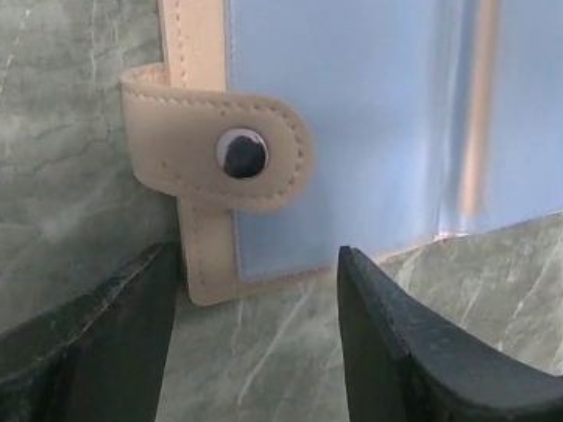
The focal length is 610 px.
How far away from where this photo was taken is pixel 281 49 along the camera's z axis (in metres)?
0.142

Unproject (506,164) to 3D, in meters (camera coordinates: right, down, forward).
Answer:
(0.069, -0.015, 0.188)

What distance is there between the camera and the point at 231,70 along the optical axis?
0.455 feet

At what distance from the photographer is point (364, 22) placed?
0.487 ft

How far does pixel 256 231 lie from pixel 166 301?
32 millimetres

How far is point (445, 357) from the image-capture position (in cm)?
8.3

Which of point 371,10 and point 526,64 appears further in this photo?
point 526,64

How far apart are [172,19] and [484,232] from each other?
121 mm

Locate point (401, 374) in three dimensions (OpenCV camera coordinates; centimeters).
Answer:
(1.6, 2.2, 8.3)

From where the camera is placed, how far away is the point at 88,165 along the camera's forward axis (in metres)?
0.137

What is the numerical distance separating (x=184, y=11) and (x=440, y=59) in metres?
0.071

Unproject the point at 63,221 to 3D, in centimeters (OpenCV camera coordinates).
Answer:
(-5.0, 0.2, 13.9)

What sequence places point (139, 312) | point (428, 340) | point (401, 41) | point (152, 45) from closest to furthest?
1. point (428, 340)
2. point (139, 312)
3. point (152, 45)
4. point (401, 41)

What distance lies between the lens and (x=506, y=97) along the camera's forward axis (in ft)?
0.581

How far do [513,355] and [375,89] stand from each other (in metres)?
0.128

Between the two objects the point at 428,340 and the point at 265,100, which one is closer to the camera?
the point at 428,340

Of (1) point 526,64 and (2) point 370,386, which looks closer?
(2) point 370,386

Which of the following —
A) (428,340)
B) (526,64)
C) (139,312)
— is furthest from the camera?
(526,64)

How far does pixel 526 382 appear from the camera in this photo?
7.2 centimetres

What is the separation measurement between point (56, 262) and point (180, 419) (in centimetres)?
6.1

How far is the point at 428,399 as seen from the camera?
0.239 feet

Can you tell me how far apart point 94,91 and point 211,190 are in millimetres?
34

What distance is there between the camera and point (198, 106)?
133 millimetres
